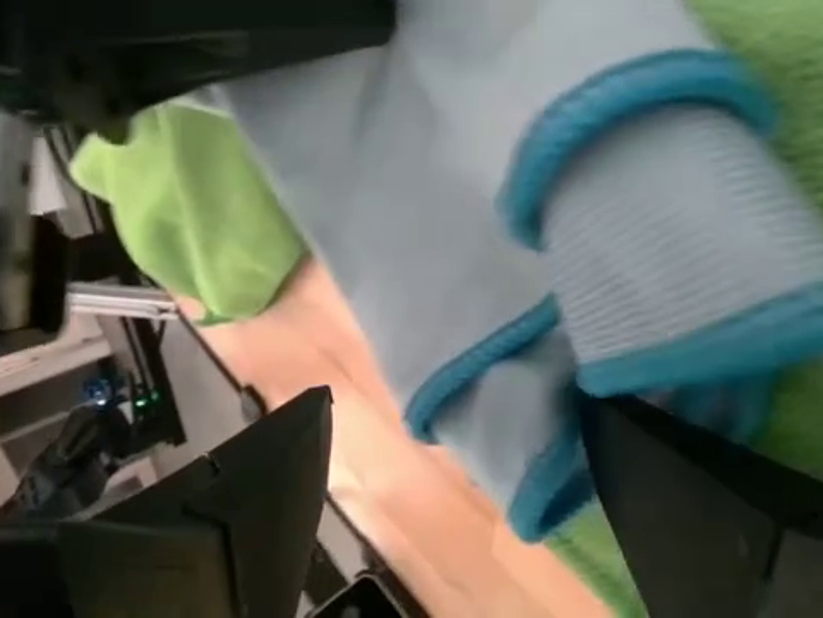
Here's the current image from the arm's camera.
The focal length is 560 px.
1. Turning the photo 90 degrees so its left edge becomes the bottom, would the stitched blue hem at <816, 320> be below or above the gripper?
above
2. To spot the stitched blue hem near the beginning of an edge-to-edge sweep of the photo, should the sweep begin at the right or left edge?
right
3. Rotate the picture 90 degrees clockwise: which edge, top or bottom, is the green towel at <211, 241> now closer to?
top
